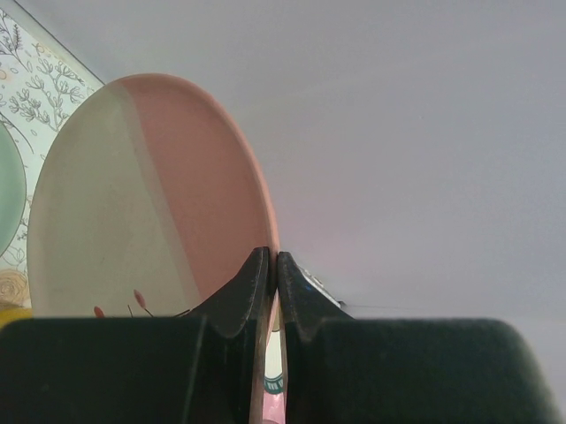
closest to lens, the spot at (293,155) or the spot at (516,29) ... the spot at (516,29)
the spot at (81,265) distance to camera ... 8.8 inches
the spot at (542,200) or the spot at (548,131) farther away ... the spot at (542,200)
